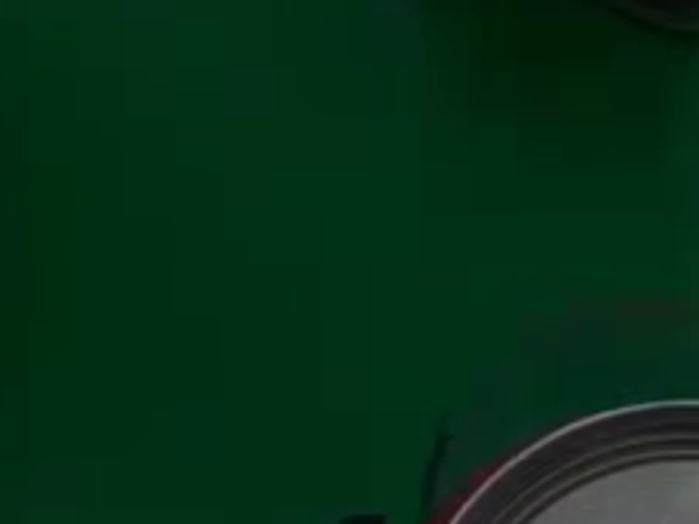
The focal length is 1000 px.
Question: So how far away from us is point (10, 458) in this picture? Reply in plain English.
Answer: It's roughly 28.8 centimetres from the lens.

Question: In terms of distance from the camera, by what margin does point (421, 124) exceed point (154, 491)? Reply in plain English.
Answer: Around 5.0 centimetres deeper.

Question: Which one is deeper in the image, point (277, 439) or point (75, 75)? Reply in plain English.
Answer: That's point (75, 75).

